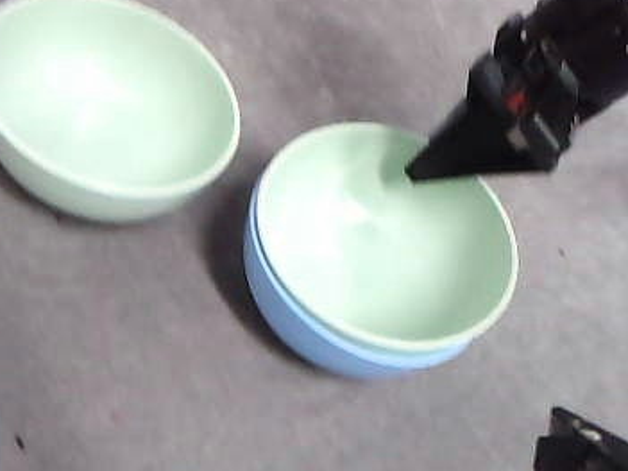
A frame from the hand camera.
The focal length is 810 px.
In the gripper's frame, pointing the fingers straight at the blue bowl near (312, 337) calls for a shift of 0.8 inches right and 3.6 inches down.
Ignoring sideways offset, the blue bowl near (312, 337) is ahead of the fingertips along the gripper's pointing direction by 9.4 inches.
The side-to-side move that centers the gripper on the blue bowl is 0.8 inches right.
